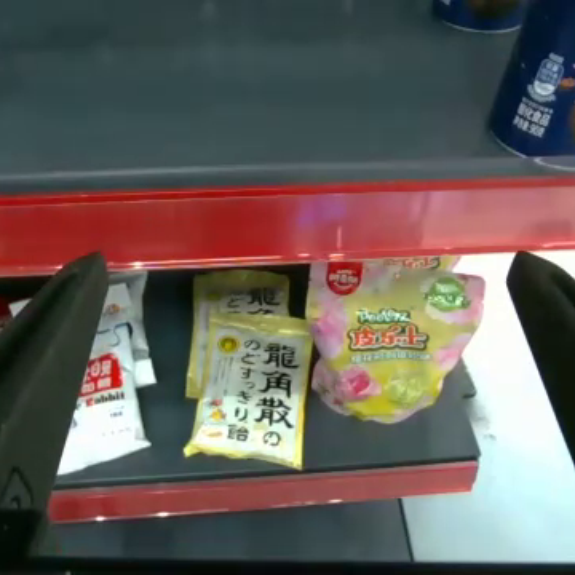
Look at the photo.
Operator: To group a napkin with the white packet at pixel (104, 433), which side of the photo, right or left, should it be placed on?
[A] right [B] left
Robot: B
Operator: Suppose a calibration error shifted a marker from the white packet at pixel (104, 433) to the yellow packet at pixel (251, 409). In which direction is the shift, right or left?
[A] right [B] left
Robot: A
